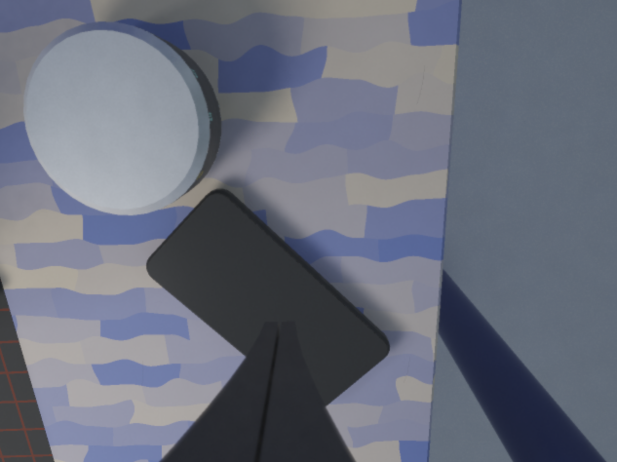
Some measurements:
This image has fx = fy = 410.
[request] Which is at less depth: the phone near [261, 287] or the can near [121, 118]?
[reply] can
[request] Which is at less depth: the point at [166, 439] or the point at [41, 61]?
[reply] point at [41, 61]
[request] Which is at less depth: the point at [96, 130] or the point at [205, 239]?
[reply] point at [96, 130]
